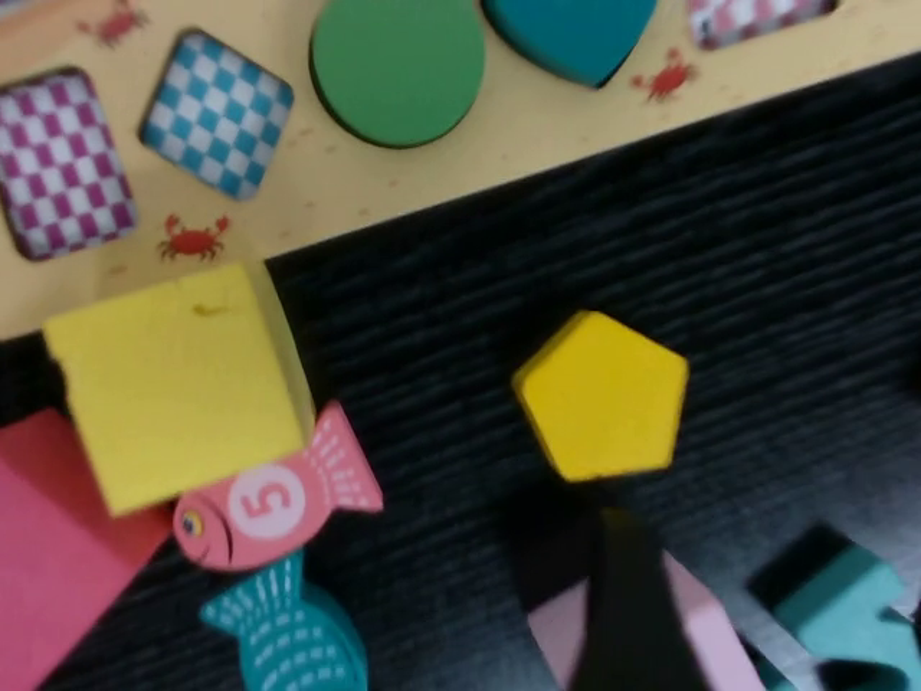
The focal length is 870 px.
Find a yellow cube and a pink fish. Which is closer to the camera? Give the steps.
Yellow cube: pixel (173, 382), depth ~ 14.9 cm
Pink fish: pixel (275, 497), depth ~ 17.4 cm
Depths: 14.9 < 17.4
Answer: yellow cube
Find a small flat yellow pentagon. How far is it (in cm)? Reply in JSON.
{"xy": [602, 396], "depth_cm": 17.9}
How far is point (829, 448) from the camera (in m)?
0.200
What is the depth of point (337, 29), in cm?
16.7
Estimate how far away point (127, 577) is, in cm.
16.3
